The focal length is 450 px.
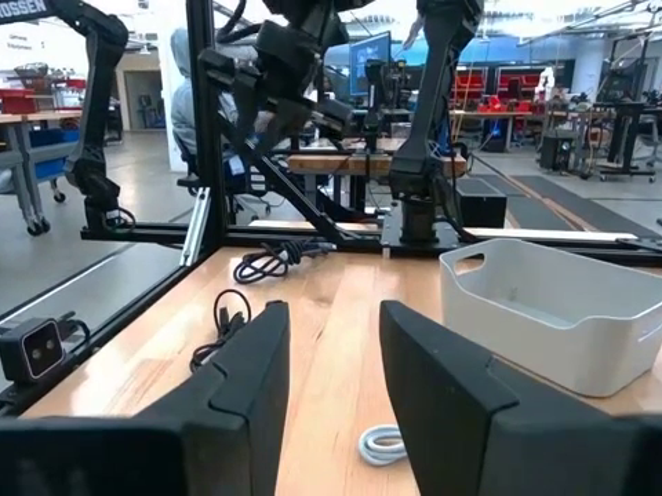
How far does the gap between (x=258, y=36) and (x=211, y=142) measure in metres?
0.31

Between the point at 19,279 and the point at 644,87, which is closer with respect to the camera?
the point at 19,279

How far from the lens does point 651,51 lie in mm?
4830

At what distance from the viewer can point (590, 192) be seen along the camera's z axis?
447.6 cm

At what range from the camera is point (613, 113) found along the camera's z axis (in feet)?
15.65

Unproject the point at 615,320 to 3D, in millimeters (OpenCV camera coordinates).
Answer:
(226, 58, 368)

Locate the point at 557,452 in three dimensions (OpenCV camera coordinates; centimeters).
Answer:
(2.4, 2.2, 4.9)

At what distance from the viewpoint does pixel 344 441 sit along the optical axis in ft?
1.08

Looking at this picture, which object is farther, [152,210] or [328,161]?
[152,210]

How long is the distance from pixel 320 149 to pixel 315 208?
4.424ft

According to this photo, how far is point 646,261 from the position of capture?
706 millimetres

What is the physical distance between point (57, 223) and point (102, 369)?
4.04 m

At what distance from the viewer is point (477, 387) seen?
67 mm

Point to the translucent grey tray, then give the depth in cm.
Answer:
(563,310), 53.9 cm

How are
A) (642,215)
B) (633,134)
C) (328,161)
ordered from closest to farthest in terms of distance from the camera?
(328,161) → (642,215) → (633,134)

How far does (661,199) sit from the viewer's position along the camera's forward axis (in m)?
4.26

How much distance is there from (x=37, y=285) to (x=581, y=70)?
17.574 ft

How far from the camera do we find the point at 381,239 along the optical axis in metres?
0.75
